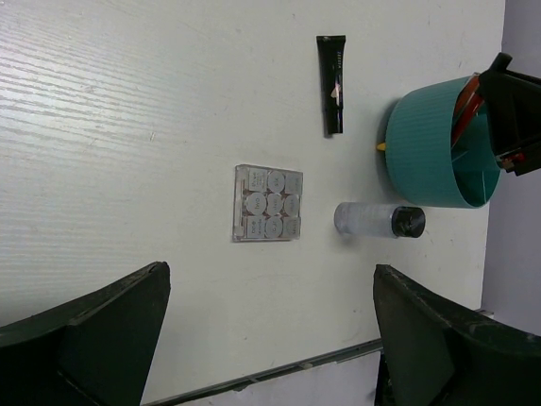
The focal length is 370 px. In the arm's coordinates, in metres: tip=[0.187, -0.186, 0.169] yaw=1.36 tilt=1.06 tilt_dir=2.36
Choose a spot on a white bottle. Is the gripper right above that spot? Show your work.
White bottle: pixel (362, 219)
Spot straight below the gripper: (124, 244)
Gap right in the image ≈ 0.222 m
Gap up in the image ≈ 0.014 m
Image right, in the arm's axes = (cos(yaw), sin(yaw)) = (cos(1.36), sin(1.36)) = (0.209, 0.978)
Image up, in the arm's axes = (-sin(yaw), cos(yaw)) = (-0.978, 0.209)
Move = gap right × image right + gap up × image up = 0.222 × (0.209, 0.978) + 0.014 × (-0.978, 0.209) = (0.033, 0.220) m
Goal = tip + move = (0.187, -0.186) + (0.033, 0.220) = (0.220, 0.034) m
Distance to move = √(0.033² + 0.220²) = 0.222 m
Lined up (within 0.02 m)? 0.222 ≥ 0.02, so no
